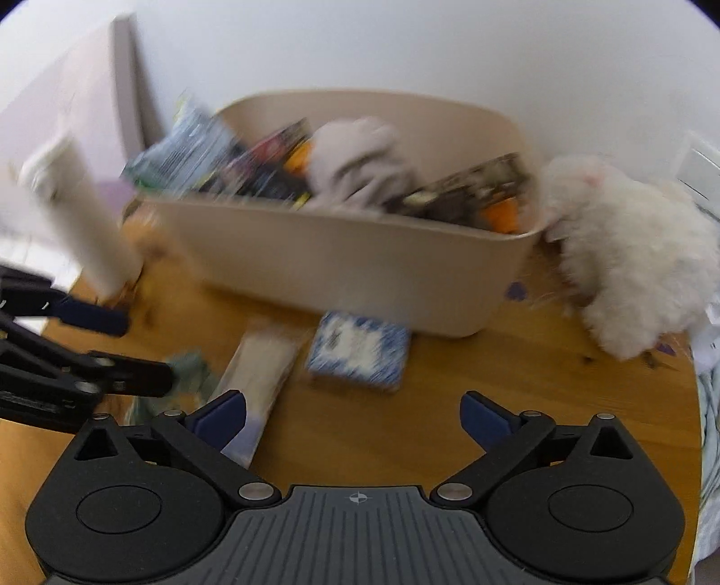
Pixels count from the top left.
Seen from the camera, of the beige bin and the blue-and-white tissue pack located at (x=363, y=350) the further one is the blue-and-white tissue pack.
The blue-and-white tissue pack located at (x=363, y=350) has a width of 64 millimeters.
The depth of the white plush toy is 196 millimeters.
